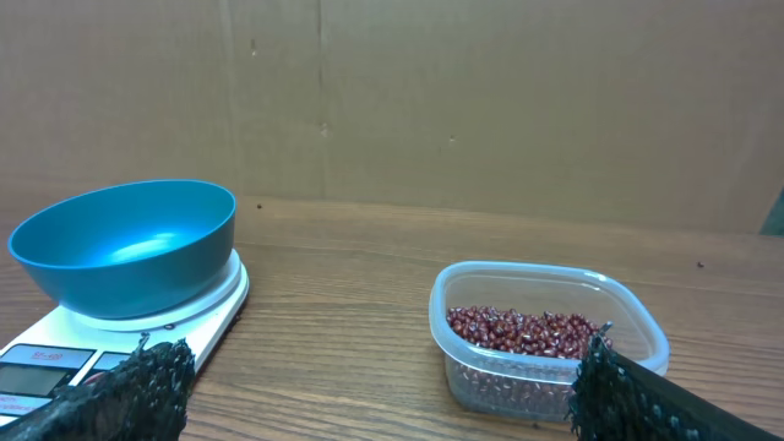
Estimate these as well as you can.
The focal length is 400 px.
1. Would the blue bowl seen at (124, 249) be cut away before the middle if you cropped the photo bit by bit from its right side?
no
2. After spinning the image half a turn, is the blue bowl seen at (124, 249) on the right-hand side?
yes
